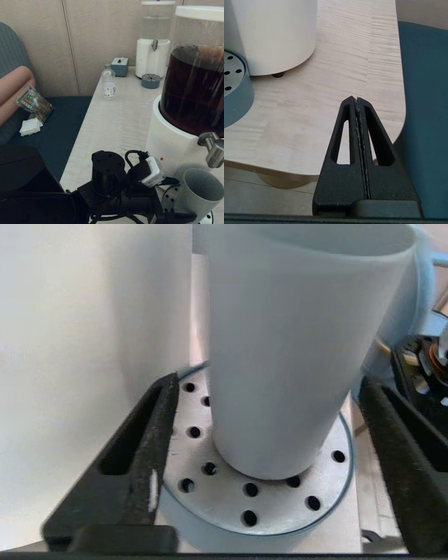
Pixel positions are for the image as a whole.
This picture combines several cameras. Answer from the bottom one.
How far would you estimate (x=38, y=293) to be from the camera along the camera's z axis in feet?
0.324

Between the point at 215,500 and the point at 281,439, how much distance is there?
0.168 ft

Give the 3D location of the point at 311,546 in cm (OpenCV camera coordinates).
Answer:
(5.6, 10.0, 19.2)

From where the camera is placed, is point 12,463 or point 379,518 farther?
point 379,518

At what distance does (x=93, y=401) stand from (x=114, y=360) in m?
0.022

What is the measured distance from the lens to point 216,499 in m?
0.156

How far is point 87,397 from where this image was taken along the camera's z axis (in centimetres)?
14.0

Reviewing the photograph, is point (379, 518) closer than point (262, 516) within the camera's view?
No

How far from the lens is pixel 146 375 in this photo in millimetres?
170

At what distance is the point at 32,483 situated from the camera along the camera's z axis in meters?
0.163

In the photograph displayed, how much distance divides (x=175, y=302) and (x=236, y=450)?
89 millimetres

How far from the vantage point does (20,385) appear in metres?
0.117

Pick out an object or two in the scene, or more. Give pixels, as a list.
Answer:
- cup (297, 354)

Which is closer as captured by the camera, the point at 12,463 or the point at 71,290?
the point at 71,290

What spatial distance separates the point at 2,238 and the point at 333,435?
0.569ft

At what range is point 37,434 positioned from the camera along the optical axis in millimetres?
140

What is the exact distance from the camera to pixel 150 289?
142 mm

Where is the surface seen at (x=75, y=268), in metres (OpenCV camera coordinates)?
(-0.048, -0.040, 0.101)
